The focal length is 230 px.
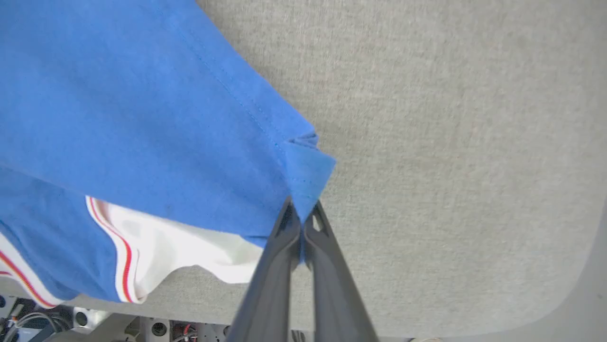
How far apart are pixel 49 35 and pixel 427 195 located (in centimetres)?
25.9

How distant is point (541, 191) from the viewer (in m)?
0.162

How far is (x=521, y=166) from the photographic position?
0.520ft

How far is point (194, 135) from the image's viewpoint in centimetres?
13.8

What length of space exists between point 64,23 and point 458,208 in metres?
0.277

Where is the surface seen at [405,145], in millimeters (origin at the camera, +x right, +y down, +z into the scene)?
(67, -16, 151)

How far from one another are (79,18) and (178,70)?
0.222 feet

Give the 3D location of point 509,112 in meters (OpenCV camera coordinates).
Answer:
(0.141, -0.039, 0.153)

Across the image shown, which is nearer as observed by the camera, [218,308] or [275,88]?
[275,88]

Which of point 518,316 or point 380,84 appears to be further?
point 518,316

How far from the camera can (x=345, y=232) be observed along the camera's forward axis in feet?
0.531

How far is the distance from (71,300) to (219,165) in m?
0.159

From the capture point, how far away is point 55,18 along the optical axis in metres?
0.130

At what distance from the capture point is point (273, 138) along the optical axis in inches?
5.42

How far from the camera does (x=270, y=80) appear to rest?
0.140 m

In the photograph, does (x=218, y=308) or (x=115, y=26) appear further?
(x=218, y=308)

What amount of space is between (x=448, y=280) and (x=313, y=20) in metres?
0.205

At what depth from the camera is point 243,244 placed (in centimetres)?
14.7

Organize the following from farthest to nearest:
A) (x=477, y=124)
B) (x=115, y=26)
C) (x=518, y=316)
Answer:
1. (x=518, y=316)
2. (x=477, y=124)
3. (x=115, y=26)

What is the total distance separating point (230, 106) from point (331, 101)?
0.061 m

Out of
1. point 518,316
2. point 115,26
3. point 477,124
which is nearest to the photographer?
point 115,26

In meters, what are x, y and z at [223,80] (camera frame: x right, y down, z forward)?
(-0.045, -0.053, 0.136)

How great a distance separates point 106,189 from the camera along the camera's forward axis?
13.7 cm
